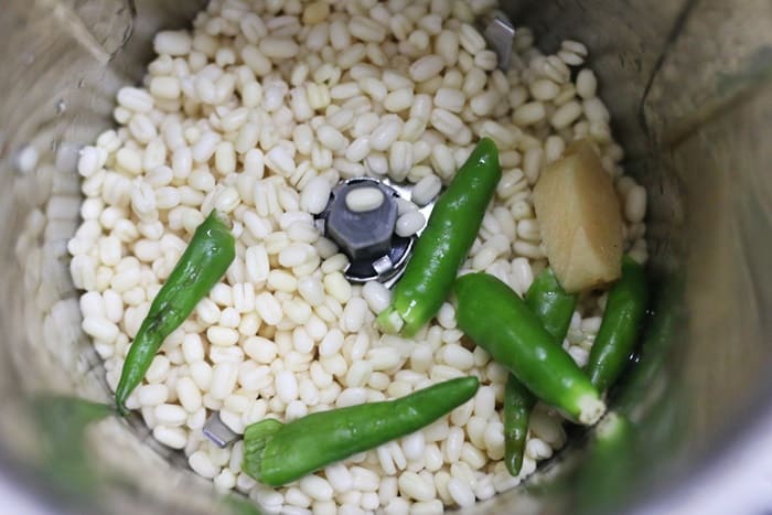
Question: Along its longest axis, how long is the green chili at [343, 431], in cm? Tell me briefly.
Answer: Looks like 4.3 centimetres.

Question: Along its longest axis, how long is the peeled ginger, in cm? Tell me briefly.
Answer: Looks like 2.7 centimetres.

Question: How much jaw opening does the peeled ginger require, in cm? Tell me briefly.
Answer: 1.5 centimetres or so.

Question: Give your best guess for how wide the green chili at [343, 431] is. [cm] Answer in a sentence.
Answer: I'd put it at 0.8 centimetres.

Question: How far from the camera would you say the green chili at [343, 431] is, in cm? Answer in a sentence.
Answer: The camera is 23.6 centimetres from the green chili at [343, 431].

